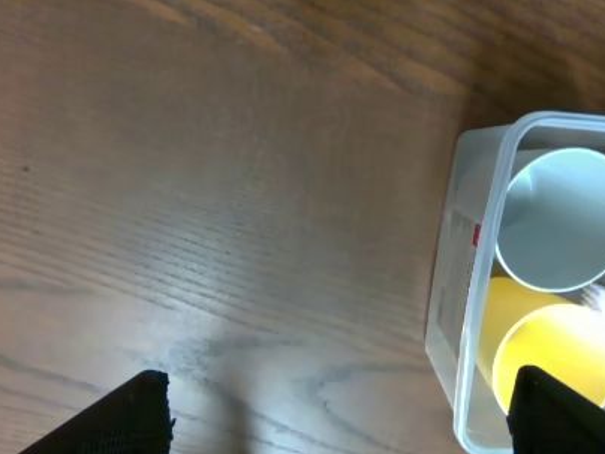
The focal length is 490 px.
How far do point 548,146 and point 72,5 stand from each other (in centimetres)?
28.6

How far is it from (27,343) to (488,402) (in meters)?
0.297

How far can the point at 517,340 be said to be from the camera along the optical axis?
10.55 inches

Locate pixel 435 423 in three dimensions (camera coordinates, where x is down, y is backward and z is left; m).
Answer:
(0.150, -0.367, -0.102)

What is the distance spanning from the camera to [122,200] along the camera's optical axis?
0.318m

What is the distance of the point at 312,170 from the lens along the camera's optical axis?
0.320 metres

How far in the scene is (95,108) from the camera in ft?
1.001

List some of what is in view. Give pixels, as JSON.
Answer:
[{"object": "tub", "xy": [454, 295]}]

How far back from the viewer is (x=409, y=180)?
1.065 ft

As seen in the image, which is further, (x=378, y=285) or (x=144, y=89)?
(x=378, y=285)

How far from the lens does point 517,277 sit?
0.813 feet

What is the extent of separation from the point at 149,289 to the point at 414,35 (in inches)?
9.46

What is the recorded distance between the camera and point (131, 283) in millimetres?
331

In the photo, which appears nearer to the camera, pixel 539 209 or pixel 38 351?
pixel 539 209

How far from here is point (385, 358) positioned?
0.353 m

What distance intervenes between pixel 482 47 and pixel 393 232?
0.135 metres

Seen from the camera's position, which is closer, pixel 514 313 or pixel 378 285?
pixel 514 313

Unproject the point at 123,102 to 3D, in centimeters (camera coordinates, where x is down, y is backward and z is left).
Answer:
(-7.7, -30.5, 11.0)
